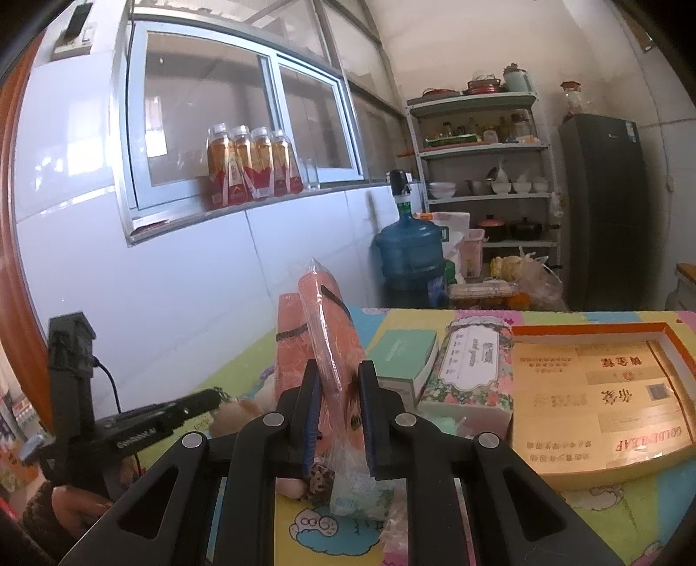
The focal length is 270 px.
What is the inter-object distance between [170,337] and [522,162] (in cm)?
227.9

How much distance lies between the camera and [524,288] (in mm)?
854

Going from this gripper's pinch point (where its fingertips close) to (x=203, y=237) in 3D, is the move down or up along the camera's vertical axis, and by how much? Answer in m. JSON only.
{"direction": "up", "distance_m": 0.145}

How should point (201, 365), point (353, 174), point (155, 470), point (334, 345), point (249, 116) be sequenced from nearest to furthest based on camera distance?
point (155, 470) < point (334, 345) < point (201, 365) < point (249, 116) < point (353, 174)

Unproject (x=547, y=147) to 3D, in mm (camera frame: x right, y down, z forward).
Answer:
(1367, -1007, 1185)

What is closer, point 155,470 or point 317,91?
point 155,470

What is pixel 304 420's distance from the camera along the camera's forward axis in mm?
78

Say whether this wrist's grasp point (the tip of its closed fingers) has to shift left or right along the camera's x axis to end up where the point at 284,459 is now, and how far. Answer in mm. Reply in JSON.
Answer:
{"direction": "left", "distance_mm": 17}

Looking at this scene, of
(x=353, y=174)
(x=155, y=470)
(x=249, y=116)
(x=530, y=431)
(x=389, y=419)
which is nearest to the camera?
(x=155, y=470)

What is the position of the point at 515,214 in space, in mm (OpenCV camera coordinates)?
(1342, -647, 1703)

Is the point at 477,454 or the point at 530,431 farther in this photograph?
the point at 530,431

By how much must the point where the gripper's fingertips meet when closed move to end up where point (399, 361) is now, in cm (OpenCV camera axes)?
(5.4, 2.5, 12.2)

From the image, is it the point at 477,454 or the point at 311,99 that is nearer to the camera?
the point at 477,454

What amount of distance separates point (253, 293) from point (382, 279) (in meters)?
0.68

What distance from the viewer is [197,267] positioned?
0.42 meters

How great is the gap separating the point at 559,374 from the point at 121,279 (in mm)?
599

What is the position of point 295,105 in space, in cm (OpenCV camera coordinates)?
(-16.9, -69.1, 77.4)

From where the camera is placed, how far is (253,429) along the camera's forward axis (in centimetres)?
7.2

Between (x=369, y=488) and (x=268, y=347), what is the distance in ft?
1.21

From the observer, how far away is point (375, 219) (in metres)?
1.06

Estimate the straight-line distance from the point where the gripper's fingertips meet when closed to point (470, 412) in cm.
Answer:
13.2

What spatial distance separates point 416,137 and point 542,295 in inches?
54.15

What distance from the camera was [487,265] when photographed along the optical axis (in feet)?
4.79

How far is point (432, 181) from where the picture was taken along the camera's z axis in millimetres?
1963

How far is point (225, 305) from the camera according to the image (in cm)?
47.2

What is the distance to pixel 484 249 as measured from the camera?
170.1cm

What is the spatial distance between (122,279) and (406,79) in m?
2.46
